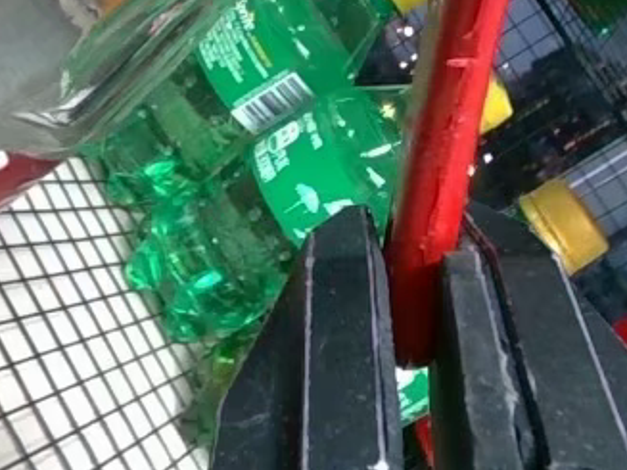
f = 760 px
> Is it more than 6.1 in from the camera to the spot at x=459, y=39?
no
> Is it more than 20 in from the camera to the spot at x=263, y=250?
no
> Is it more than 9.3 in from the camera to the spot at x=186, y=148?
yes
> Is it more than 25 in from the camera to the spot at x=227, y=98?
no
> Is it more than 3.9 in from the camera to the spot at x=526, y=413?
no
> Is it more than 2 in from the camera to the spot at x=512, y=309?
yes
> Please tell me the depth of the spot at x=35, y=307 as seen from the camera. Report lengths in inches. Leave out the unit.
9.7
